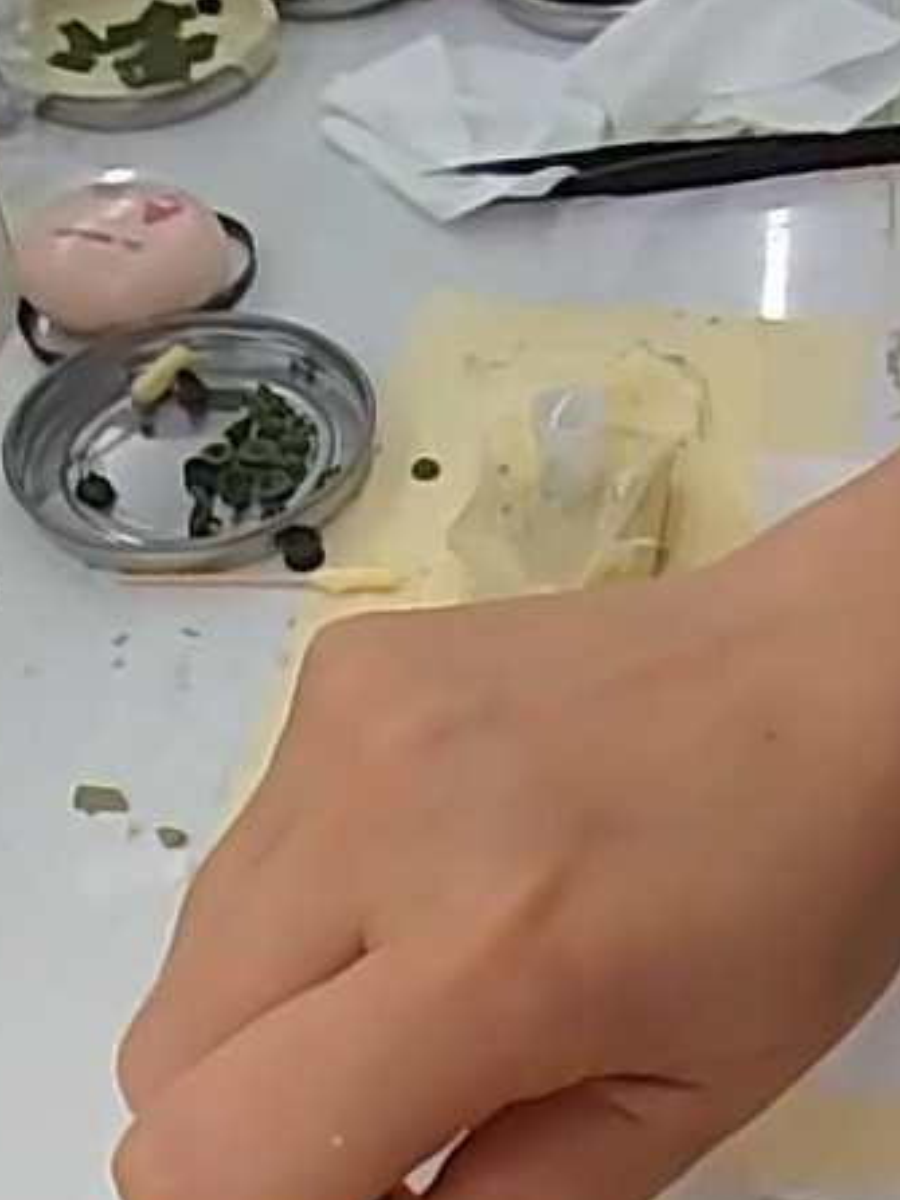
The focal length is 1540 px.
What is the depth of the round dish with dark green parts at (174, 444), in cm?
34.3
